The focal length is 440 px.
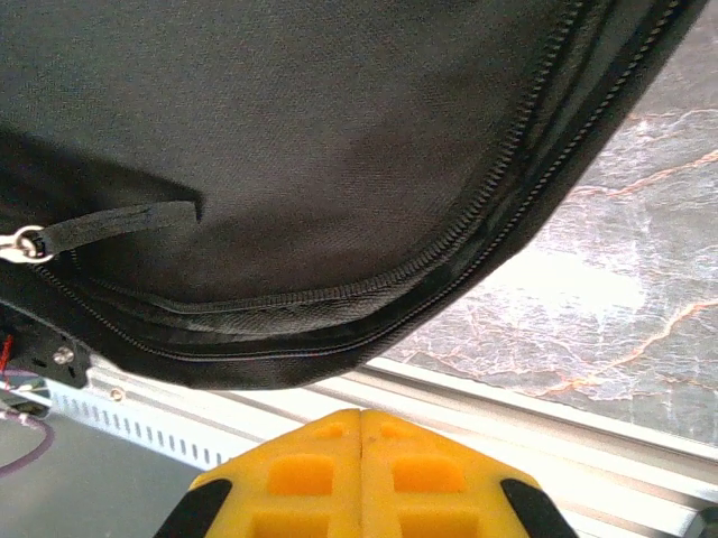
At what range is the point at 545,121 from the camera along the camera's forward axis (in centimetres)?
14.4

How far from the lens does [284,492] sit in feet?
0.236

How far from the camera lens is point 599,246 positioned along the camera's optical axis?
7.52 inches

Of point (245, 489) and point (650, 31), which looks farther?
point (650, 31)

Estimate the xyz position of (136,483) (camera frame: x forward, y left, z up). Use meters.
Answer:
(0.393, 0.206, -0.198)

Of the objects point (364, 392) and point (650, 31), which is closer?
point (650, 31)

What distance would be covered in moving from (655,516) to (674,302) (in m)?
0.127

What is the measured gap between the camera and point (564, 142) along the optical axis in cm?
14.3

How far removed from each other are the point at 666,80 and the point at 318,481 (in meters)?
0.183

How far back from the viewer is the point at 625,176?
17.8cm

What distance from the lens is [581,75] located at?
0.138 metres

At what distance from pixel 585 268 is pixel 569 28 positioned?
104 millimetres

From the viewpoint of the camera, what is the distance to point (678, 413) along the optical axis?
0.681 feet

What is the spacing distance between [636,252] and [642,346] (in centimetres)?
4.7

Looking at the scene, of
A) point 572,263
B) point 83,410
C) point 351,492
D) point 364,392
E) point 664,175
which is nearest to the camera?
point 351,492

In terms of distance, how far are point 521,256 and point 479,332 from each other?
1.83 inches

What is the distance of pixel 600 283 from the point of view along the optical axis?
197mm

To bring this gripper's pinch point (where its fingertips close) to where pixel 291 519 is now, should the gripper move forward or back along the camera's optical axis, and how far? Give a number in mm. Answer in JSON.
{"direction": "back", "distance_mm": 35}

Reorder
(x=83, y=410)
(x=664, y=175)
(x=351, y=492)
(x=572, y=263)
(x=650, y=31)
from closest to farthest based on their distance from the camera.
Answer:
(x=351, y=492), (x=650, y=31), (x=664, y=175), (x=572, y=263), (x=83, y=410)

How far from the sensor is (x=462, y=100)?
14.5 cm

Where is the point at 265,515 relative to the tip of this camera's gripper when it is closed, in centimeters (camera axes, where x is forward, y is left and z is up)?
(-3.5, 1.4, 0.2)

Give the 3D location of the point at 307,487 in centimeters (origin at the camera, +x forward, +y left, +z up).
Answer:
(7.3, 0.9, -3.7)

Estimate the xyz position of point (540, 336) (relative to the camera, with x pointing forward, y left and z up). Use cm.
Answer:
(21.6, -8.7, -3.5)

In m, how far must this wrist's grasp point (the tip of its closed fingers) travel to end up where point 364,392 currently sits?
0.174

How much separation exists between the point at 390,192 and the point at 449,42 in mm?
51

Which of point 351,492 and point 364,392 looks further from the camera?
point 364,392

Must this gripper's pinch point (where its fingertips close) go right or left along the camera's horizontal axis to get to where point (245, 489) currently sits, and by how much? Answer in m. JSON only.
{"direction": "left", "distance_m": 0.017}
